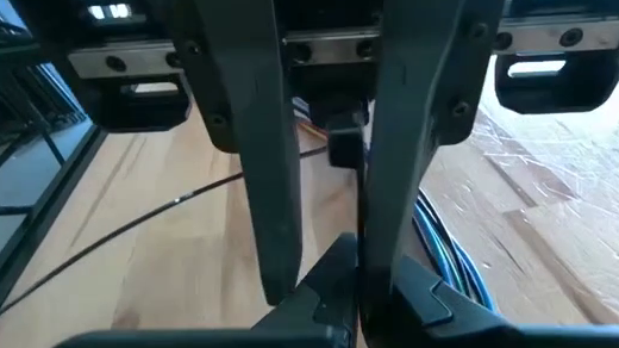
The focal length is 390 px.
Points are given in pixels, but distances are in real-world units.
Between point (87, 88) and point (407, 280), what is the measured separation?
0.391 feet

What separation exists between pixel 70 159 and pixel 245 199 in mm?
152

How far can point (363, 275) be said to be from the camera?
0.251 ft

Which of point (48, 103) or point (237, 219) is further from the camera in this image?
point (48, 103)

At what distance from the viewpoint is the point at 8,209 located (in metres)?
0.215

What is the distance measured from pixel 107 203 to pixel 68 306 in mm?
75

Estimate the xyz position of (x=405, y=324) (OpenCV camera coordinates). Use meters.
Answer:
(0.017, 0.026, 0.065)

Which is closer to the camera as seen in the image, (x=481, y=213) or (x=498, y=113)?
(x=481, y=213)

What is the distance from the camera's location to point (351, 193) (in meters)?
0.208

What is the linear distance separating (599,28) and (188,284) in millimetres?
174

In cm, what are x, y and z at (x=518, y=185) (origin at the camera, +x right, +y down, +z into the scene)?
(11.0, 0.6, 19.7)

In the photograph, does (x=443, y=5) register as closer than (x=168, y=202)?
Yes

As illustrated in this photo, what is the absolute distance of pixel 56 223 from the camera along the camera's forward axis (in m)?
0.218

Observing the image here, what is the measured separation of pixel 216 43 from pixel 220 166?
0.561ft

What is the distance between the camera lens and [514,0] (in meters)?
0.112

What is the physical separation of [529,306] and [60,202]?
253mm

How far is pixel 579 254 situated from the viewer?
0.155 m

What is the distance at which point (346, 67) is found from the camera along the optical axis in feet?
0.336

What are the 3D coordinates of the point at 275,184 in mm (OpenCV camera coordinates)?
(-7, 2, 76)

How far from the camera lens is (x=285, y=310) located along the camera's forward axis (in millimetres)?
62

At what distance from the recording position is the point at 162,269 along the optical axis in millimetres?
178

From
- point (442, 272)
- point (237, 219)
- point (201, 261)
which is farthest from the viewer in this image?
point (237, 219)

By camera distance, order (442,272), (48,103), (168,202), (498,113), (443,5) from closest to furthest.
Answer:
(443,5) < (442,272) < (168,202) < (498,113) < (48,103)
